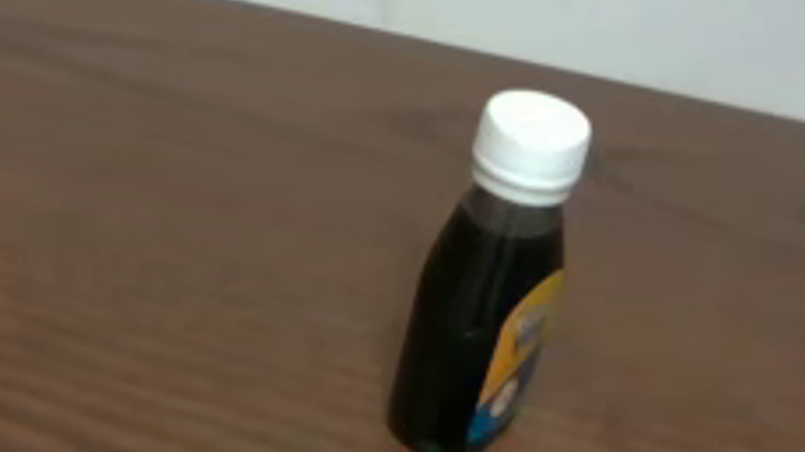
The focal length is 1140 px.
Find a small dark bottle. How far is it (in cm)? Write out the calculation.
Position in the image: (491, 275)
Edges: (427, 257), (554, 296)
Apparent size = sqrt((554 - 427)**2 + (296 - 257)**2) = 133 px
Actual size ~ 3.8 cm
Depth = focal length * actual size / apparent size = 1140 * 3.8 / 133 = 32.6 cm
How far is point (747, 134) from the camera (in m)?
0.579
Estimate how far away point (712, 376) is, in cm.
40.6
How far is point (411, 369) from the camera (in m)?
0.344
